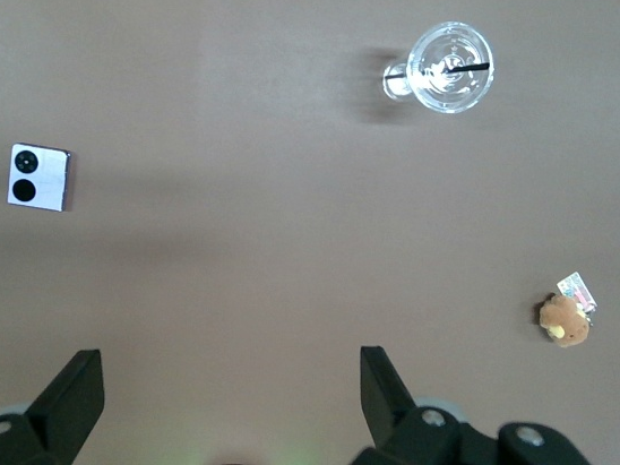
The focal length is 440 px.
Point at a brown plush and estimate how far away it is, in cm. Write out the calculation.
Pixel: (566, 323)
Opposite edges: (549, 333), (579, 309)
Apparent size = √((579 − 549)² + (333 − 309)²) = 38 px
Actual size ≈ 5.7 cm
Distance = focal length × actual size ÷ apparent size = 440 × 5.7 ÷ 38 = 66.0 cm
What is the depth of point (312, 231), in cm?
64.6
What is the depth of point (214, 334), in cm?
66.5
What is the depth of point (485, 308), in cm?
67.9
